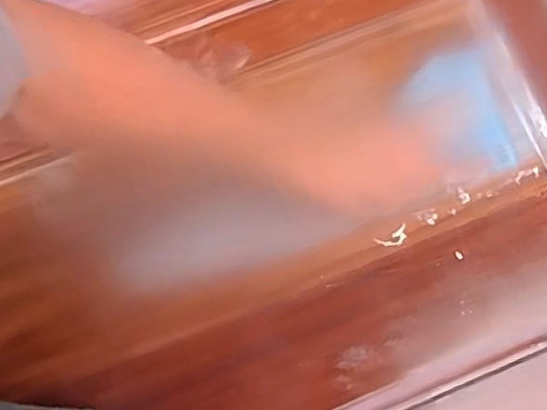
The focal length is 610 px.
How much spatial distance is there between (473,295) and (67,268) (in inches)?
13.81

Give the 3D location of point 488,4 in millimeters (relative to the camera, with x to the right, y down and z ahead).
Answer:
(214, -201, 582)

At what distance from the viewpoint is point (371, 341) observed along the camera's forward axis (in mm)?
508

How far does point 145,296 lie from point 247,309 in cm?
8.9

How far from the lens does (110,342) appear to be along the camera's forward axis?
548mm

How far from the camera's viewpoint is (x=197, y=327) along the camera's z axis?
0.536m

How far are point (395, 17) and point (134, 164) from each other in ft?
0.937

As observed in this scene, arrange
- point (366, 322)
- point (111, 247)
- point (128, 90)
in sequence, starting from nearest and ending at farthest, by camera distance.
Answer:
point (128, 90) → point (366, 322) → point (111, 247)

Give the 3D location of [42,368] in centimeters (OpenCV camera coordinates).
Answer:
(-18.8, 13.7, 55.6)

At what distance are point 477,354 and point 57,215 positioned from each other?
38.9 centimetres

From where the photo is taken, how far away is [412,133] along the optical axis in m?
0.550

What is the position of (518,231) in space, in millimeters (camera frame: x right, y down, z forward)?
(215, 24, 511)

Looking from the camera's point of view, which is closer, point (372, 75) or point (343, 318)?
point (343, 318)

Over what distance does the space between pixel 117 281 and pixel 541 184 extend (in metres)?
0.382

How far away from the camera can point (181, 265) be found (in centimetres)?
55.0

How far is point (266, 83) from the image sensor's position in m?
0.595

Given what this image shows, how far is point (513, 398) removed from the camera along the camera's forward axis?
0.477 metres

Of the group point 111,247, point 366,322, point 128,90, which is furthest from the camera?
point 111,247

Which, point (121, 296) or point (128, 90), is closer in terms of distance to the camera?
point (128, 90)

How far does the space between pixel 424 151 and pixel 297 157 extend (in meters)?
0.116

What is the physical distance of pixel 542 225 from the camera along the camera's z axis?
1.672 feet

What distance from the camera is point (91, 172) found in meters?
0.594

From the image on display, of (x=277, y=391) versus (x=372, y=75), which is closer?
(x=277, y=391)
